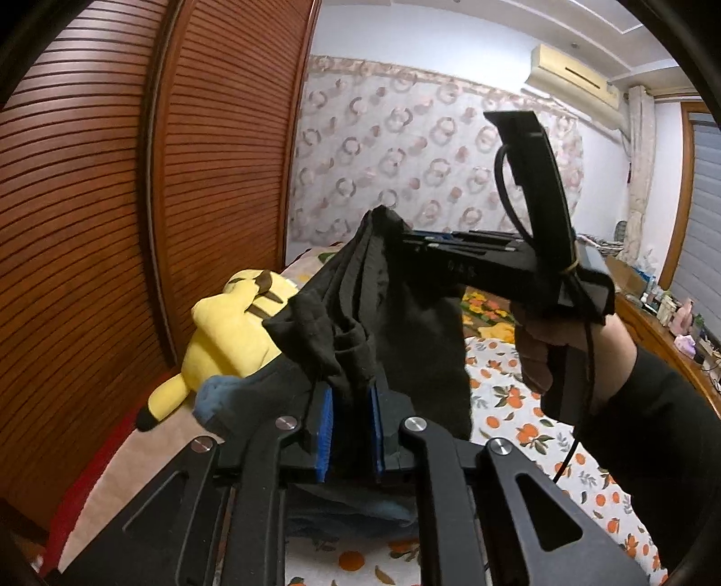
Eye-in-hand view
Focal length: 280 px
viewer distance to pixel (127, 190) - 408 millimeters
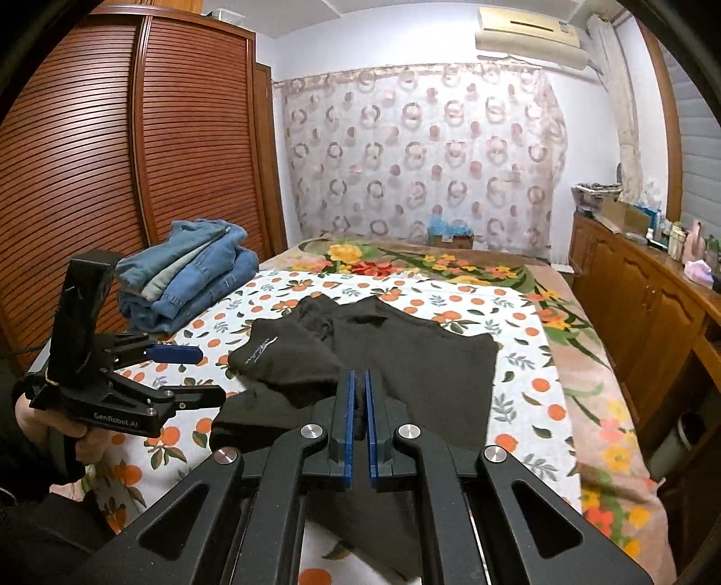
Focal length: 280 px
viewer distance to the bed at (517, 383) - 248 millimeters
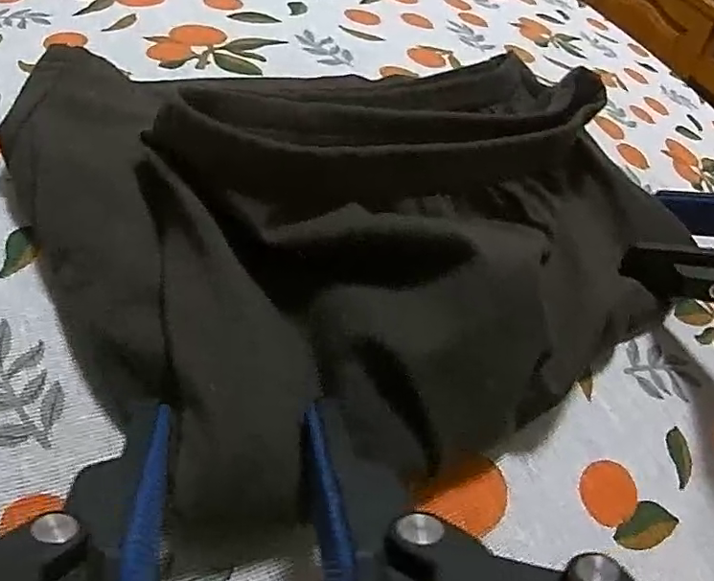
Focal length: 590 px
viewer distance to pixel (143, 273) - 131 millimeters
